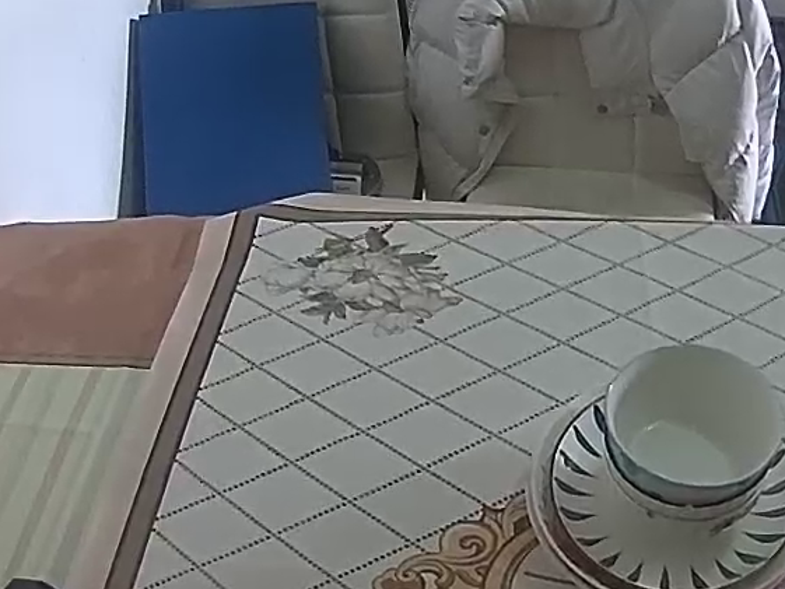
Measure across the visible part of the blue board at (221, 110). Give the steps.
Real span ≈ 28.5 cm
Opposite edges: (136, 116), (322, 103)
Apparent span = √((322 − 136)² + (116 − 103)²) = 186 px
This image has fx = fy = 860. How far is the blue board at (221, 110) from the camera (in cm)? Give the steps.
Distance = focal length × real span ÷ apparent span = 860 × 28.5 ÷ 186 = 131.8 cm
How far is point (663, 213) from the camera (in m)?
1.267
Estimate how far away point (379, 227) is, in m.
0.841
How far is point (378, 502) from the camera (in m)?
0.618
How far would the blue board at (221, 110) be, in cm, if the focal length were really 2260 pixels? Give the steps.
Distance = focal length × real span ÷ apparent span = 2260 × 28.5 ÷ 186 = 346.3 cm
